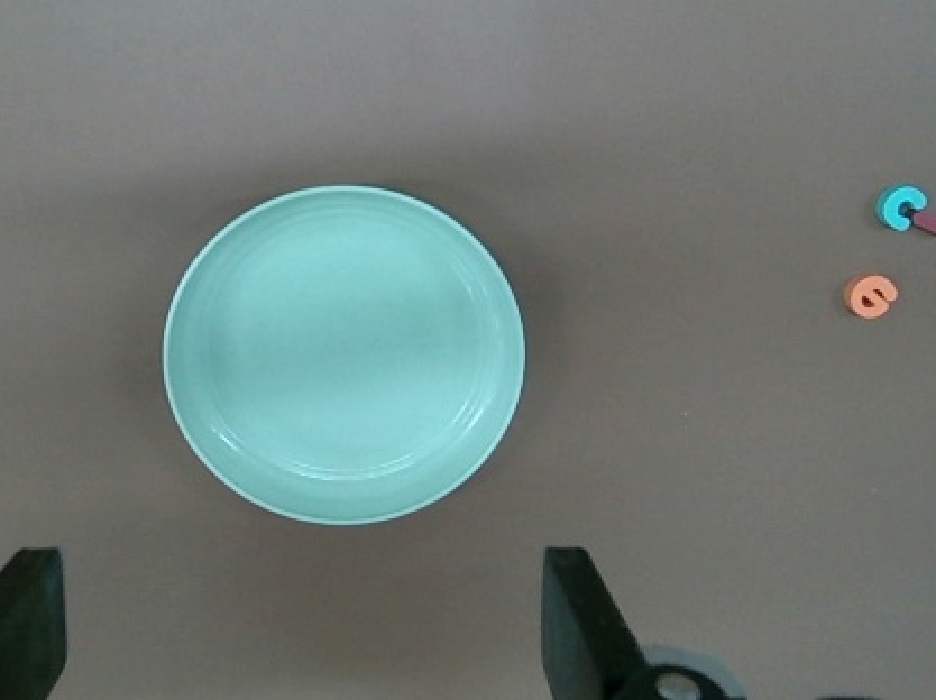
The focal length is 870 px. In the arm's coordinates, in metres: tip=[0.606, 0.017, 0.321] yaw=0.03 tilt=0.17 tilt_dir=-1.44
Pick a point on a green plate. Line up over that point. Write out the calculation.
Green plate: at (344, 355)
Spot straight below the gripper: (327, 207)
Gap right in the image ≈ 0.006 m
Gap up in the image ≈ -0.086 m
Image right, in the arm's axes = (cos(yaw), sin(yaw)) = (cos(0.03), sin(0.03)) = (1.000, 0.030)
Image up, in the arm's axes = (-sin(yaw), cos(yaw)) = (-0.030, 1.000)
Move = gap right × image right + gap up × image up = 0.006 × (1.000, 0.030) + (-0.086) × (-0.030, 1.000) = (0.009, -0.086) m
Goal = tip + move = (0.606, 0.017) + (0.009, -0.086) = (0.615, -0.069) m
Distance to move = √(0.009² + (-0.086)²) = 0.086 m
Lined up before the move (within 0.02 m)? 0.086 ≥ 0.02, so no
